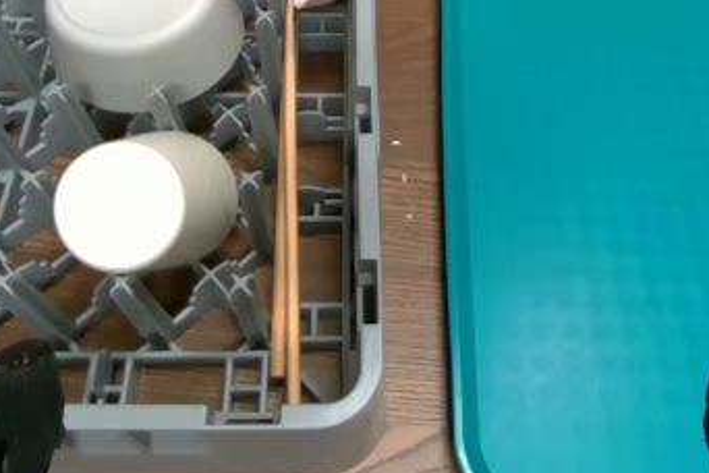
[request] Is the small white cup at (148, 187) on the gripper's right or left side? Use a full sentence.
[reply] The small white cup at (148, 187) lies to the gripper's left.
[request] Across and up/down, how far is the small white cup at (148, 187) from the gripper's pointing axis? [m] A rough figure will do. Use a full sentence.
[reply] The sideways and vertical offset from the gripper's axis to the small white cup at (148, 187) is 0.10 m to the left and 0.08 m down.
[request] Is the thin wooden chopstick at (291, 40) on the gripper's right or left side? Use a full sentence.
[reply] The thin wooden chopstick at (291, 40) lies to the gripper's left.
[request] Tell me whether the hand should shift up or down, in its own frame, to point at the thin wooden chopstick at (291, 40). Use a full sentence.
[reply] In gripper coordinates, the vertical direction toward the thin wooden chopstick at (291, 40) is down.
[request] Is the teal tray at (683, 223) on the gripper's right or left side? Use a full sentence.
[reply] The teal tray at (683, 223) lies to the gripper's right.
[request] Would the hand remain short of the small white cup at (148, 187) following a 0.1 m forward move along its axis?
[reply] Yes
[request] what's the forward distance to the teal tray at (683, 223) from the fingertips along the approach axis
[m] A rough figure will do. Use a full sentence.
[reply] For the fingertips to be even with the teal tray at (683, 223), the arm must advance 0.29 m.
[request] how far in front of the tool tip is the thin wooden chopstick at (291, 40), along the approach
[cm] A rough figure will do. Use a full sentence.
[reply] The remaining forward travel before the fingers are even with the thin wooden chopstick at (291, 40) is 33 cm.
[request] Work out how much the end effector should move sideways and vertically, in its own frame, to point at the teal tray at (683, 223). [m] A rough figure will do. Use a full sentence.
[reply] Aligning the claw with the teal tray at (683, 223) in the gripper frame takes 0.19 m to the right and 0.17 m down.
